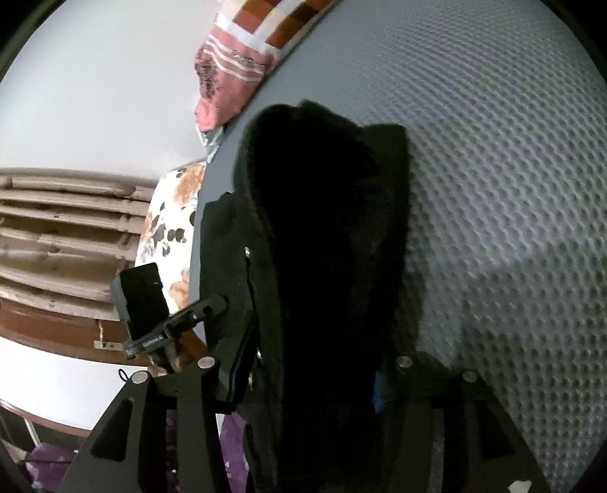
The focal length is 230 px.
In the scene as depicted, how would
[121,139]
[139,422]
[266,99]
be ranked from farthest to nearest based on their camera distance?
[121,139] → [266,99] → [139,422]

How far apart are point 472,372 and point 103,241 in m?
0.976

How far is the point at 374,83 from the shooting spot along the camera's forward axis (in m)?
0.123

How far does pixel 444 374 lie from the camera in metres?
0.072

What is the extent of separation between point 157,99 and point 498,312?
0.734m

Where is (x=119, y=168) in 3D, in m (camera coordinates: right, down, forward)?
(-0.758, -0.364, 0.702)

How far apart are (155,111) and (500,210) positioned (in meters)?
0.746

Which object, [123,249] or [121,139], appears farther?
[123,249]

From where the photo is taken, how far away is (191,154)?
0.692 metres

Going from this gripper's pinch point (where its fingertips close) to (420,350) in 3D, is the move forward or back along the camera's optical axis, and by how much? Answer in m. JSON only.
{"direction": "back", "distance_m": 0.044}

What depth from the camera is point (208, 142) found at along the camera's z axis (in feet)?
1.593

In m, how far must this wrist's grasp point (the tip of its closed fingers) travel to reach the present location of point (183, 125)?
0.695

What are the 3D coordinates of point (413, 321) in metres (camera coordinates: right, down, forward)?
(0.048, 0.028, 0.091)

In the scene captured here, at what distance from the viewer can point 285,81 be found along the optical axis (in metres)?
0.262

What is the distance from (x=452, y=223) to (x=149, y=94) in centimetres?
69.9

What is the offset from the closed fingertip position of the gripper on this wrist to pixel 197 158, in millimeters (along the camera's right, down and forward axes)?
(-374, -385, 595)

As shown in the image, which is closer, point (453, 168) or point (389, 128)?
point (453, 168)

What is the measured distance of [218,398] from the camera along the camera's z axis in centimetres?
6.9

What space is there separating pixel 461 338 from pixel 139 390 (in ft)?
0.402

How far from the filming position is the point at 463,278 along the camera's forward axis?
7.5 centimetres

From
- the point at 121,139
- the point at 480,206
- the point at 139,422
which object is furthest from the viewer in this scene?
the point at 121,139

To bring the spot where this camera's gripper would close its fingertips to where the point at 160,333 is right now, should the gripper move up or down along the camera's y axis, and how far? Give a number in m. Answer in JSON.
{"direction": "down", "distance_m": 0.042}

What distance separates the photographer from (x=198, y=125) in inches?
17.28

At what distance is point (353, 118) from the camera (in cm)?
14.0

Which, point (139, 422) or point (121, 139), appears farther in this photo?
point (121, 139)

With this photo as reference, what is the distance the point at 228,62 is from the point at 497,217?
338 mm

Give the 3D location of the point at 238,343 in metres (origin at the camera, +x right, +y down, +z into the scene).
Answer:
(-0.027, 0.036, 0.092)
